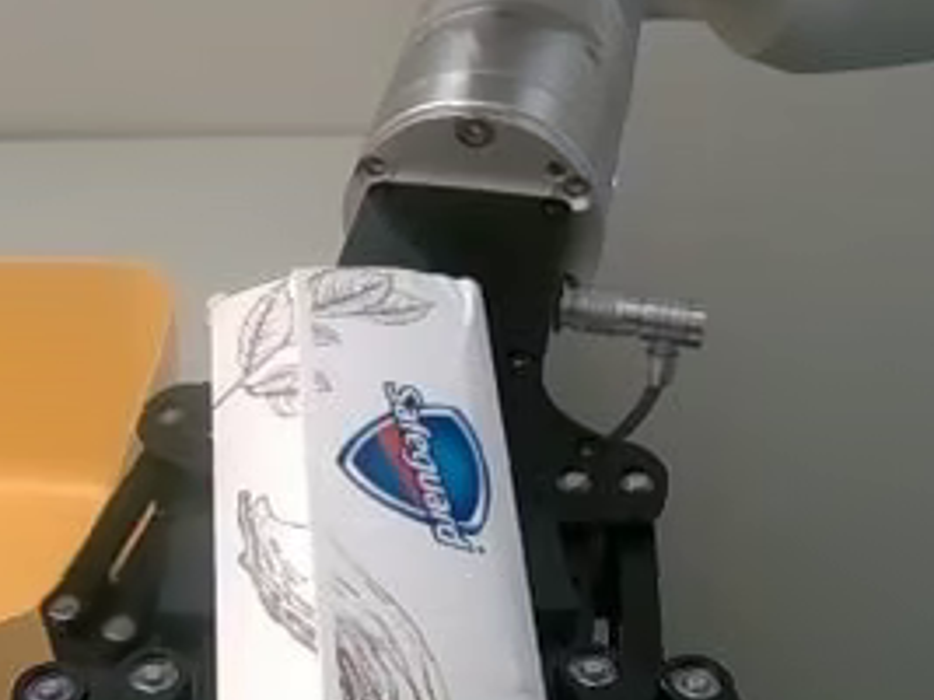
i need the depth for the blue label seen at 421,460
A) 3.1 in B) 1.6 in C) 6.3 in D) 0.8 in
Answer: C)
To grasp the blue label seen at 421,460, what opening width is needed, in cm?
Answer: 1.6 cm.
